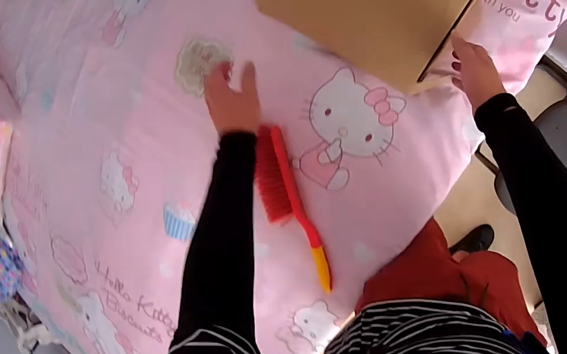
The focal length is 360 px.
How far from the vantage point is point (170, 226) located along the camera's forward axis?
0.804 meters

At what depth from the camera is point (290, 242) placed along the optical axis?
29.01 inches

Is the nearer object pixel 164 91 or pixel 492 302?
pixel 492 302

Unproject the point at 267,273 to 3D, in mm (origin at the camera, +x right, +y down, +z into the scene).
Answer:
(-42, 213, 781)

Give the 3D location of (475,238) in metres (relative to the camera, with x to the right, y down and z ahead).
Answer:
(0.699, 0.235, 1.170)

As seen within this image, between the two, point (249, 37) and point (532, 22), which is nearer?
point (532, 22)

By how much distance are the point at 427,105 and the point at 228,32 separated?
1.298 feet

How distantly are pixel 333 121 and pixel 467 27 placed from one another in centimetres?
28.7

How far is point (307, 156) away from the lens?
668 millimetres

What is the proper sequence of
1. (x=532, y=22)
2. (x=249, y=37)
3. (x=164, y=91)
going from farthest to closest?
(x=164, y=91) → (x=249, y=37) → (x=532, y=22)

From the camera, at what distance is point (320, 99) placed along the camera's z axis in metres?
0.630

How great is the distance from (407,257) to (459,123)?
0.855ft

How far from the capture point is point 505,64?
49.7 centimetres

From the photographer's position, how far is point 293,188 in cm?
68.6

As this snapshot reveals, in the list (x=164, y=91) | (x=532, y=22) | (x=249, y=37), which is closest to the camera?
(x=532, y=22)

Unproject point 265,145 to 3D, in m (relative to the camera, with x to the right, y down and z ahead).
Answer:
(-0.035, -0.057, 0.658)

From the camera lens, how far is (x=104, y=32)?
0.743 meters

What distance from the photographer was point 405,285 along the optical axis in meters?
0.553

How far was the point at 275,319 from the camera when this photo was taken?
79.6cm

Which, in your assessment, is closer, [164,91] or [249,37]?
[249,37]

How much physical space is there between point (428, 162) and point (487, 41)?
0.778 ft

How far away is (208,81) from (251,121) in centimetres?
10.0

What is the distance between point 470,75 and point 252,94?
29.8cm
